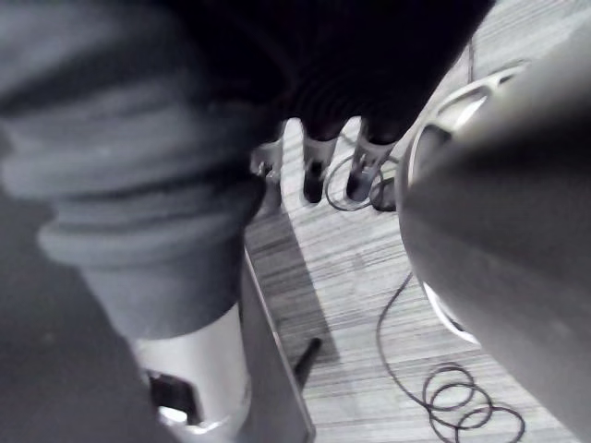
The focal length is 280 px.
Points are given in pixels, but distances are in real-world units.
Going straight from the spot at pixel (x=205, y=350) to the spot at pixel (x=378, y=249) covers 55 cm.
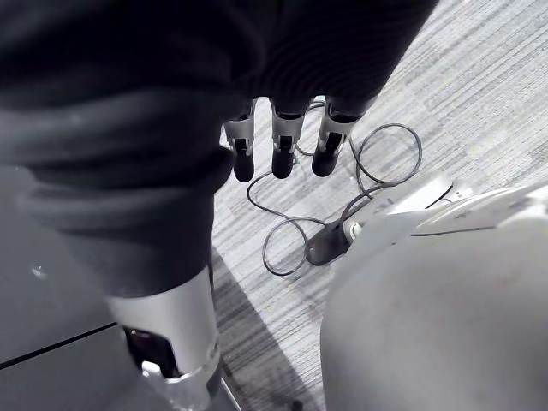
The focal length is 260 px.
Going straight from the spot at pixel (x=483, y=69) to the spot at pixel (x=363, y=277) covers 58 cm.
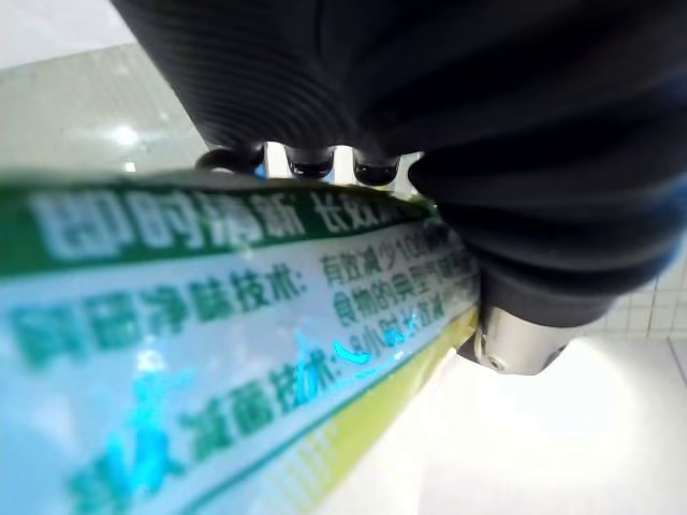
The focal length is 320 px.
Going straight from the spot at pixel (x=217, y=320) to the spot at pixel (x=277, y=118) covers 4 cm.
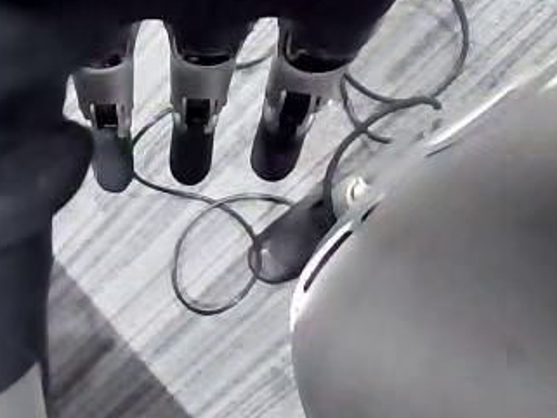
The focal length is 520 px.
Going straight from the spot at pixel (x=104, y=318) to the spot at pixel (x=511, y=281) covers 55 cm.
